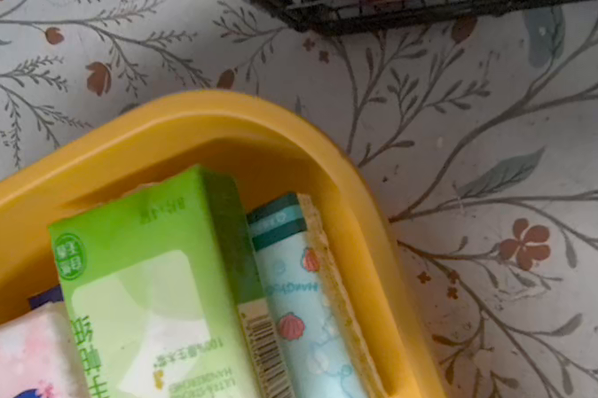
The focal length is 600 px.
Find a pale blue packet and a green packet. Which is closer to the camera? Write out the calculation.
Pale blue packet: at (326, 353), depth ~ 18.9 cm
Green packet: at (166, 301), depth ~ 16.5 cm
Depths: 16.5 < 18.9
Closer: green packet
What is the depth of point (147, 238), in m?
0.166
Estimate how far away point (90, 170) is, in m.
0.166
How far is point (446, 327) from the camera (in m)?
0.211
